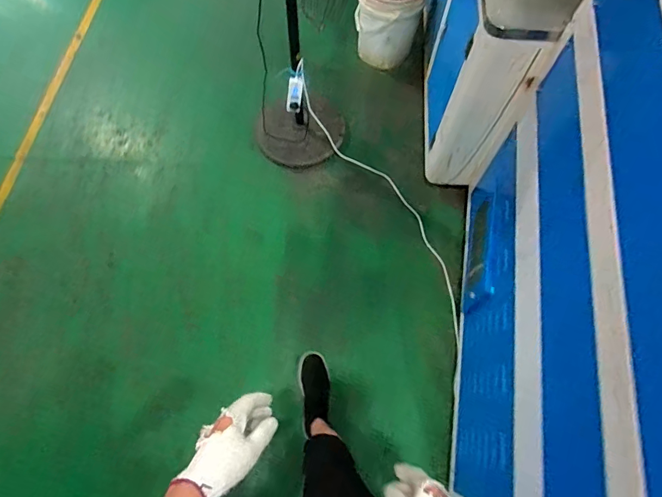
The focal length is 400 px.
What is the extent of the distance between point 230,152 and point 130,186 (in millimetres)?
457

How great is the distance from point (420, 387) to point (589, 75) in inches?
38.83

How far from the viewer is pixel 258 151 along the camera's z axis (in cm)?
177.5

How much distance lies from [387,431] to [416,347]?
11.00 inches

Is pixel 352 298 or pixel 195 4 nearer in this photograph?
pixel 352 298

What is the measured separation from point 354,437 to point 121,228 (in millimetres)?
1202

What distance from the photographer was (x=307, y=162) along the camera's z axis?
1741 millimetres

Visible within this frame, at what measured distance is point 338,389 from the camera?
55.66 inches

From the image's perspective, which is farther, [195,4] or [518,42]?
[195,4]

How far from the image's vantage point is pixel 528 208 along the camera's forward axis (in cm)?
102.3

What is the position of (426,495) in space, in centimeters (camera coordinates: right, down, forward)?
(12.7, 33.3, 58.1)

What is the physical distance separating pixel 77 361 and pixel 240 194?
0.867m

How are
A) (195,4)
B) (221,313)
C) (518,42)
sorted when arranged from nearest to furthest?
(518,42)
(221,313)
(195,4)

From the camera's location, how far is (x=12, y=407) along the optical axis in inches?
53.54

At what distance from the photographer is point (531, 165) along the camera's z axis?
1.049 metres

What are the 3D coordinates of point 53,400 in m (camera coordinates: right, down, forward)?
(-0.974, 0.531, 1.365)

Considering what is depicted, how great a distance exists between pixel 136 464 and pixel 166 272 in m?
0.634

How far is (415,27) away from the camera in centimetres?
187.0

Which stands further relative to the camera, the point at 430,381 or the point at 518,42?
the point at 430,381

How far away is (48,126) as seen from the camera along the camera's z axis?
1.784 m

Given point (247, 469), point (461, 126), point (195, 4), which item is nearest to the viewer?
point (247, 469)

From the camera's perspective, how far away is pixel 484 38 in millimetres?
1068

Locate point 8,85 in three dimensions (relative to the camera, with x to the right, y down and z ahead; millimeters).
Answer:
(-1644, -829, 1863)
